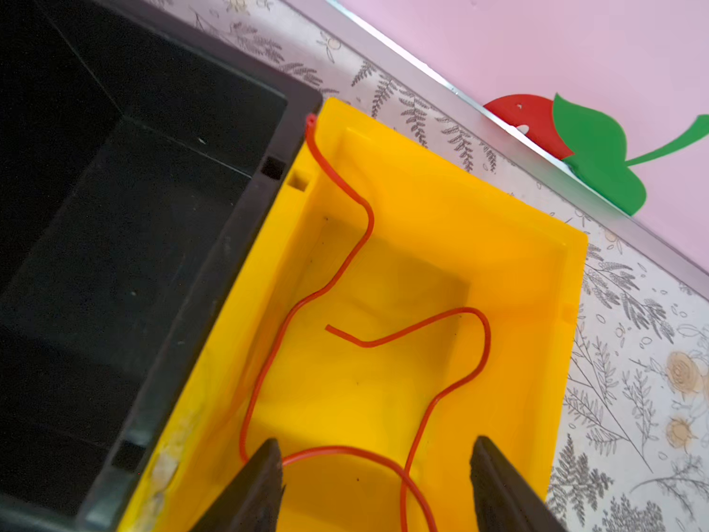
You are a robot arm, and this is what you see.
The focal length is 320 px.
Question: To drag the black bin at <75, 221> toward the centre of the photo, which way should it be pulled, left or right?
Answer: Right.

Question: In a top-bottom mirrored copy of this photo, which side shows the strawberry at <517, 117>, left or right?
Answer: Right.

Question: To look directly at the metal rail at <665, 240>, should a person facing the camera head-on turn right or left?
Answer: Left.

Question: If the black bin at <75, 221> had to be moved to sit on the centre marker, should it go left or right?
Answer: Right.

